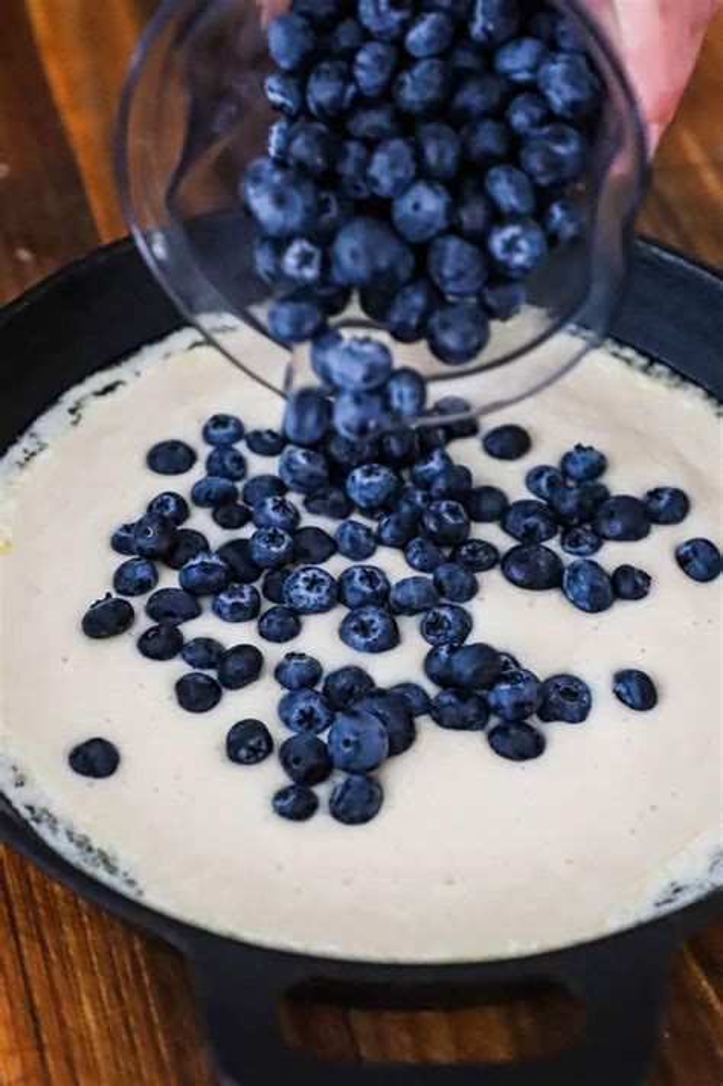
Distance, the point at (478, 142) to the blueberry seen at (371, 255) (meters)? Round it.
0.04 m
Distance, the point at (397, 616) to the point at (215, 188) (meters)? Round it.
0.12 m
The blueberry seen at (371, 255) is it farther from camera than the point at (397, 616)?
Nope
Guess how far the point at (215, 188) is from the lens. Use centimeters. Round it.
Approximately 53 cm.
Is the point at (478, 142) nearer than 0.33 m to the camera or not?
Nope
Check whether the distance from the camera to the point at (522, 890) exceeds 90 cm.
Nope
